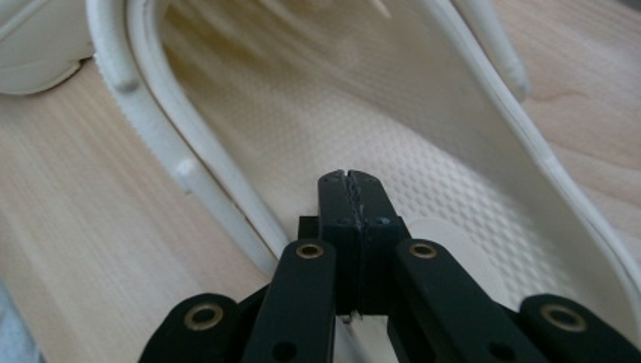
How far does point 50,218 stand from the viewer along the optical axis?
178 millimetres

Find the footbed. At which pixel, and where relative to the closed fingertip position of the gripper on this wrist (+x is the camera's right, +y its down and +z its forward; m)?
[424, 152], offset (0.035, -0.019, 0.025)

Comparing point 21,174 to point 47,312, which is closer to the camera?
point 47,312

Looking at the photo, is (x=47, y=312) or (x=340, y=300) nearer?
(x=340, y=300)

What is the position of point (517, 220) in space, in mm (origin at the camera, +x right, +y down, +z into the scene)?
(69, 14, 115)

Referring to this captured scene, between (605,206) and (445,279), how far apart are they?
0.108 metres

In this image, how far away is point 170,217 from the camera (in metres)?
0.164

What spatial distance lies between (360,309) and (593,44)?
15.6 centimetres

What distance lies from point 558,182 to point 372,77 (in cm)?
8.5

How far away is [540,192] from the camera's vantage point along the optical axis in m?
0.110

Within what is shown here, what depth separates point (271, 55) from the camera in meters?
0.166

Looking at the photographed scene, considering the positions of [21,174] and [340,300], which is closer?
[340,300]

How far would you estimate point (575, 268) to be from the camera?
10.3 centimetres

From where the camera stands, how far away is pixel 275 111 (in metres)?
0.162

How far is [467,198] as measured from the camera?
0.123 metres

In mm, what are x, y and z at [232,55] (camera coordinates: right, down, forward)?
(-45, -64, 167)

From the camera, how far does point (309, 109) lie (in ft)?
0.522
